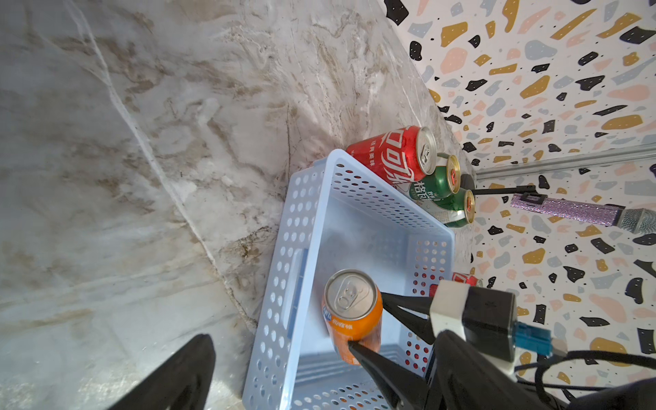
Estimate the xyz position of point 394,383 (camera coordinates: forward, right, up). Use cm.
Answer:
(20.1, 6.1, -13.9)

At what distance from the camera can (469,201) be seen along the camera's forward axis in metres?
0.378

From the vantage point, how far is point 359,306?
23.5 centimetres

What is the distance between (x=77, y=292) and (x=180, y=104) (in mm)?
152

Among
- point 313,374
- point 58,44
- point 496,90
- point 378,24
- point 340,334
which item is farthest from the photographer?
point 496,90

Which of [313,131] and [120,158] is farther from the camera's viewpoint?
[313,131]

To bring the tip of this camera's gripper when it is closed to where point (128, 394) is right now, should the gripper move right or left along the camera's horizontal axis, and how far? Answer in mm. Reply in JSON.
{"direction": "left", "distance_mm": 55}

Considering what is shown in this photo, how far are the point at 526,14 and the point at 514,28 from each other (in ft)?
0.077

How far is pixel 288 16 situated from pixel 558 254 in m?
0.914

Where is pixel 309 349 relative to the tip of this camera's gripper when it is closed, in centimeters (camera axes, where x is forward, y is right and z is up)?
(19.2, -1.8, -10.9)

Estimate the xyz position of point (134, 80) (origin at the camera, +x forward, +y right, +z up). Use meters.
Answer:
(0.178, -0.147, 0.097)

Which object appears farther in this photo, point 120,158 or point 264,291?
point 264,291

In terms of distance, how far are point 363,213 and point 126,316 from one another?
29.4 centimetres

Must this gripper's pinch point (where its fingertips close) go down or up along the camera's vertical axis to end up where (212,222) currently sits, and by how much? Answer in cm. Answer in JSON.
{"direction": "up", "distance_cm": 4.3}

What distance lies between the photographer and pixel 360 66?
0.372 metres

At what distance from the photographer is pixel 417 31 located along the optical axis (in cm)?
46.1

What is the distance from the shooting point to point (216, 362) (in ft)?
0.708

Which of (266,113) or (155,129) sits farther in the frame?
(266,113)

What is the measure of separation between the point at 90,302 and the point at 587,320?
0.999 meters

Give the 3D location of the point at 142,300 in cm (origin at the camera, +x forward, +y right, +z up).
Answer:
(17.9, -14.1, -6.3)

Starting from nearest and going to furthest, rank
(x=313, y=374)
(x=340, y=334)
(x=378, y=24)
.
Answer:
(x=340, y=334) → (x=313, y=374) → (x=378, y=24)

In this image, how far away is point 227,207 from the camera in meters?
0.225

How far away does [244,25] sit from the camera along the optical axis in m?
0.240

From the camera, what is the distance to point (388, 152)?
10.82 inches

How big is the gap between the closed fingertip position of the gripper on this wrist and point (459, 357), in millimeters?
49

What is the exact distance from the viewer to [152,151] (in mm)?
185

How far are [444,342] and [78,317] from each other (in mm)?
224
